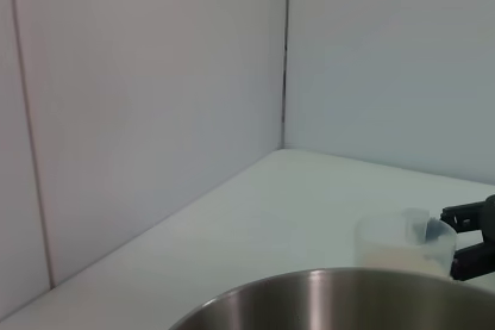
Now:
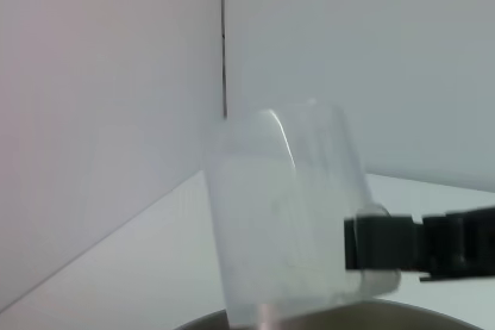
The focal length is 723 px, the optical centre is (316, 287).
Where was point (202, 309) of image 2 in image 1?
hidden
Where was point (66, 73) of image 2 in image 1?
[141, 62]
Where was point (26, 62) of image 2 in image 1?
[107, 49]
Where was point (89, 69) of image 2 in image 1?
[162, 61]
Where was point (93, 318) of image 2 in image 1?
[152, 290]
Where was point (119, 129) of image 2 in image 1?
[184, 119]
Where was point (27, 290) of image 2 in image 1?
[93, 261]
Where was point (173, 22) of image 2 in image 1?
[239, 22]
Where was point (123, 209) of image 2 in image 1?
[182, 195]
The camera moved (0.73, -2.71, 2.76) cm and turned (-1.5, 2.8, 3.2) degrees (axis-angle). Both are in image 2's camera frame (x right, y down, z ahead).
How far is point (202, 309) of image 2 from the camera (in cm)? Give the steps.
Match in image 1: hidden, so can't triangulate
Depth: about 54.8 cm
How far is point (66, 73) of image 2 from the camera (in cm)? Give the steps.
Match in image 1: (141, 62)
Lens distortion: small
Corrected for the turn = (141, 62) rotated by (1.5, -2.8, -3.2) degrees = (88, 49)
Disparity in y = 49 - 73 = -24 px
Pixels from centre = 49 - 287 = -238 px
Depth = (focal length * move down - pixels from centre * move ahead) / disparity = (723 * (-2.71) - (-238) * 2.76) / (-24) = (-1959.33 - (-656.88)) / (-24) = -1302.45 / (-24) = 54.3 cm
